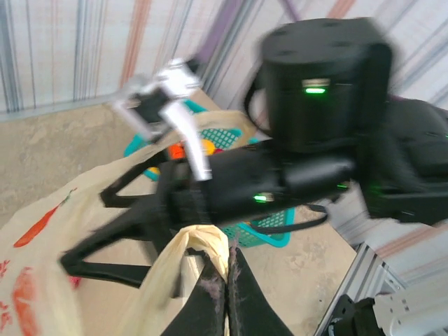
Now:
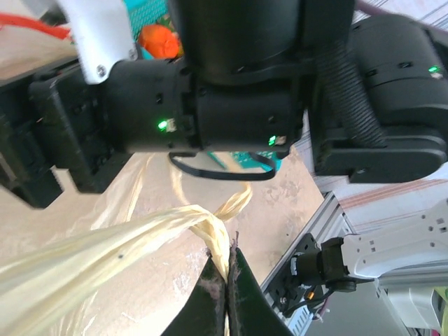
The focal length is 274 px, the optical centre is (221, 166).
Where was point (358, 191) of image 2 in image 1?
[391, 238]
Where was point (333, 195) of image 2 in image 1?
[367, 246]
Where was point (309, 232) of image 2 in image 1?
[344, 293]
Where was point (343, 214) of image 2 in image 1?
[383, 264]
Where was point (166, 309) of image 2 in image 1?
out of view
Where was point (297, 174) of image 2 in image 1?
[320, 234]
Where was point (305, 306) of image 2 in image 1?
out of view
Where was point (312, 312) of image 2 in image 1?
out of view
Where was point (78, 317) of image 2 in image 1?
out of view
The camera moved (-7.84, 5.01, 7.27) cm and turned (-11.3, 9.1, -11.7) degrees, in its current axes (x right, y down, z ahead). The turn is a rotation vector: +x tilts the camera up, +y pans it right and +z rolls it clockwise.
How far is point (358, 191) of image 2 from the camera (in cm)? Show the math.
Match in image 1: (391, 238)
Lens distortion: small
Without the rotation = (391, 238) rotated by (11.3, -9.1, 11.7) degrees = (320, 204)
Disparity in x = 320 - 358 = -38 px
Pixels from centre = 320 - 221 = 99 px
Depth = (focal length · move right - pixels from centre · move ahead) / disparity = (274 · (-7.84) - 99 · 7.27) / (-38) = (-2148.16 - 719.73) / (-38) = -2867.89 / (-38) = 75.5 cm
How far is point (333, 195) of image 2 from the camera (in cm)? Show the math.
Match in image 1: (367, 246)
Lens distortion: small
Without the rotation = (367, 246) rotated by (11.3, -9.1, 11.7) degrees = (299, 208)
Disparity in x = 299 - 333 = -34 px
Pixels from centre = 299 - 221 = 78 px
Depth = (focal length · move right - pixels from centre · move ahead) / disparity = (274 · (-7.84) - 78 · 7.27) / (-34) = (-2148.16 - 567.06) / (-34) = -2715.22 / (-34) = 79.9 cm
